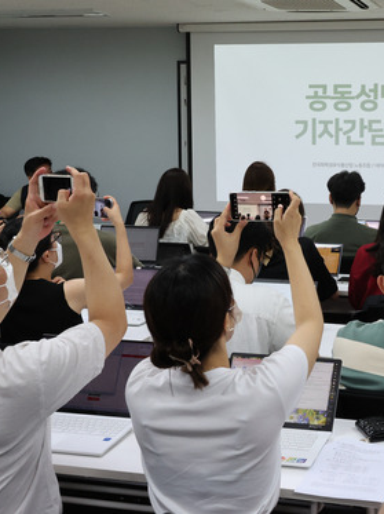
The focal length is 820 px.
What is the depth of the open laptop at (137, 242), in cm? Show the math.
Edge pixels: (101, 228), (158, 233)
Actual size ~ 36.6 cm
Size in the image = sqrt((158 - 101)**2 + (233 - 228)**2) = 57 px
Depth = focal length * actual size / size in the image = 820 * 36.6 / 57 = 526.5 cm
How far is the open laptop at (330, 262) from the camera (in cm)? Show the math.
Edge pixels: (335, 244), (335, 278)
Actual size ~ 20.6 cm
Size in the image = 278 - 244 = 34 px
Depth = focal length * actual size / size in the image = 820 * 20.6 / 34 = 496.8 cm
